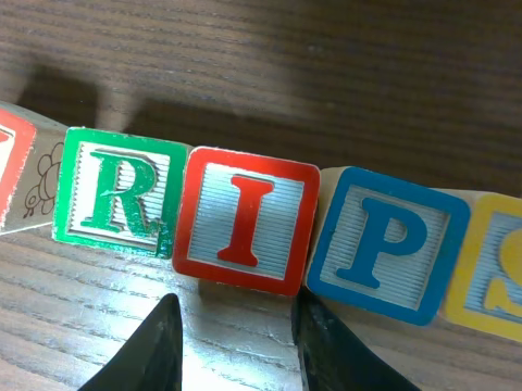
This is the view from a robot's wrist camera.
[request] If a robot asked for the item further left, in the camera's view, chose wrongly, which did it take, the cube at (122, 168) or the block at (250, 191)?
[reply] the block
[request] Drawing a vertical line through the block at (250, 191), how many of the cube at (122, 168) and the block at (250, 191) lie strictly to its right in the picture: none or one?
[reply] none
